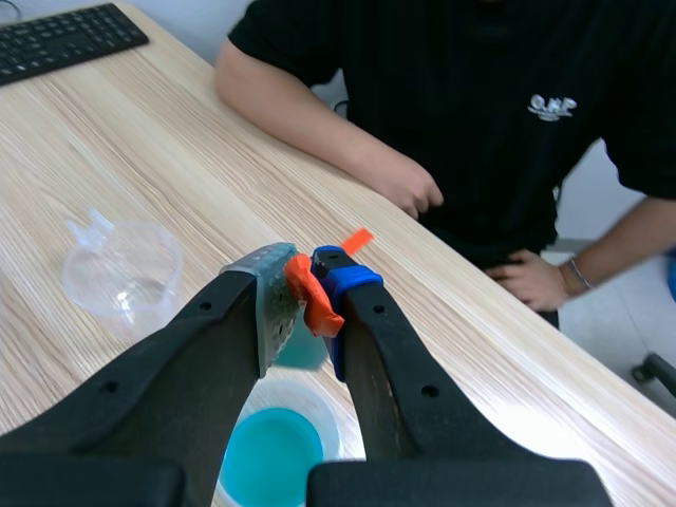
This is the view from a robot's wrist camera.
[request] What distance separates the point at (116, 160) from the point at (182, 213) (millimetres)?
[reply] 124 mm
[request] Find the depth of the point at (170, 194). Report lengths in millimetres.
[reply] 507 mm
[request] From the camera's point of view, which is nearer: the point at (310, 240) or the point at (104, 362)?
[reply] The point at (104, 362)
